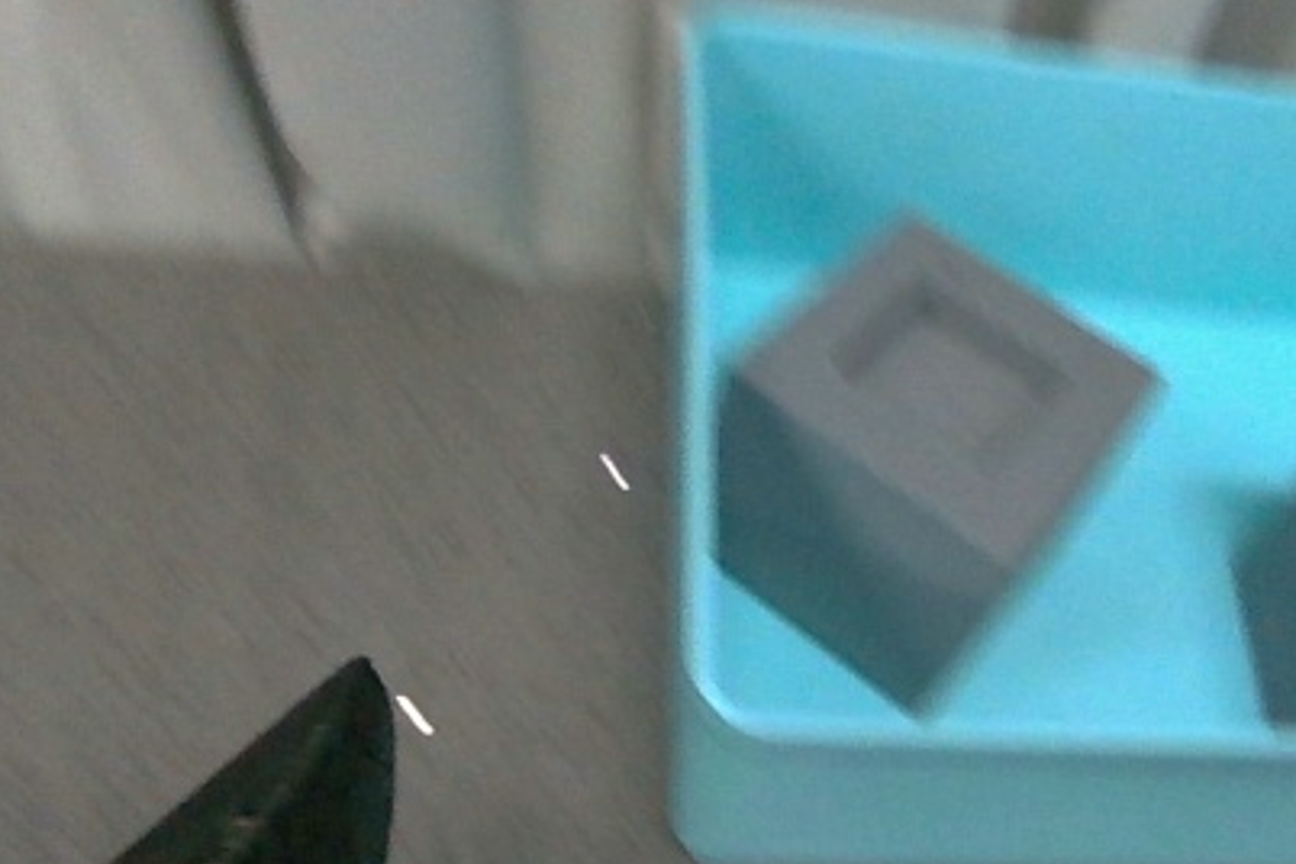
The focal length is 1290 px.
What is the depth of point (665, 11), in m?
0.392
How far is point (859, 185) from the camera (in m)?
0.439
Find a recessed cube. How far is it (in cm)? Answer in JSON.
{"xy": [920, 427], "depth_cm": 32.8}
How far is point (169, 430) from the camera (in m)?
0.394
